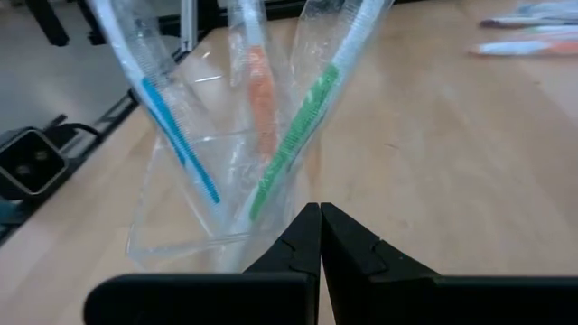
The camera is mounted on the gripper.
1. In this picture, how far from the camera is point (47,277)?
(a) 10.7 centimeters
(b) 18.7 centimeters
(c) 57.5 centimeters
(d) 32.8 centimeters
b
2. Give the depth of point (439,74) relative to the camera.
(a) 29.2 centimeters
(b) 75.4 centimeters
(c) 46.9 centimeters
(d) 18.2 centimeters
a
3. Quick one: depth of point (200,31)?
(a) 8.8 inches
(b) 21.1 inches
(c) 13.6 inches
b
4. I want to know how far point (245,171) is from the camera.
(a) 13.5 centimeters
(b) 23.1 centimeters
b
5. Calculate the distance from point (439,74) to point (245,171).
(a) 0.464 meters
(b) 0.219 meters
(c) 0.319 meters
b
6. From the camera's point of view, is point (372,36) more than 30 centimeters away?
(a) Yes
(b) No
a
